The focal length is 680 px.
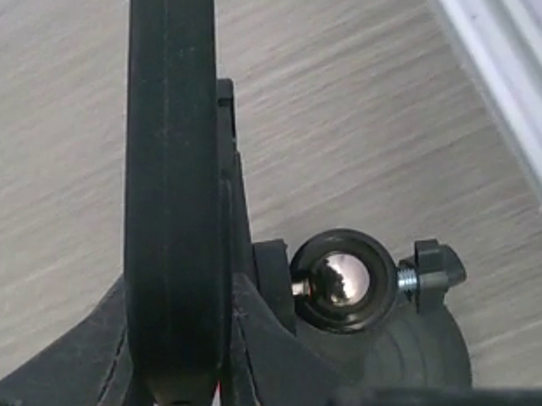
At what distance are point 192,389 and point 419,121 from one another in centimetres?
29.6

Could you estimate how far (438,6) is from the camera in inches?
15.11

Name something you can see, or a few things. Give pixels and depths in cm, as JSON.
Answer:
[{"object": "phone stand", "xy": [356, 290], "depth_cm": 27.7}]

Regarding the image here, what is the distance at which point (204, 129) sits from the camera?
0.284 ft

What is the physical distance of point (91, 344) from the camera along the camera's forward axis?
9.5 centimetres

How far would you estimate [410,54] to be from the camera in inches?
14.93

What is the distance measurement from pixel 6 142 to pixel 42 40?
7.1 cm

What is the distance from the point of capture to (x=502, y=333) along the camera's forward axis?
0.333 metres

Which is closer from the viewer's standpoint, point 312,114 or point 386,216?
point 386,216

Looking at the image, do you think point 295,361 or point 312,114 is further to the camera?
point 312,114

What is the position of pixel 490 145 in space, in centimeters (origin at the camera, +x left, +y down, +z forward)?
(-11.0, -2.9, 35.7)

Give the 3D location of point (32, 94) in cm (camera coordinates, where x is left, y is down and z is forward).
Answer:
(15.3, -6.9, 42.3)

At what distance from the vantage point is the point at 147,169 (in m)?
0.084

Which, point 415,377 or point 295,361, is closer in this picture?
point 295,361

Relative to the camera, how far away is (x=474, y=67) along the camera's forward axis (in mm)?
371

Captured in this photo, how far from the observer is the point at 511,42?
14.90 inches

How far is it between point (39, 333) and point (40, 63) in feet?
0.569

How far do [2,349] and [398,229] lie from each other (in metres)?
0.232
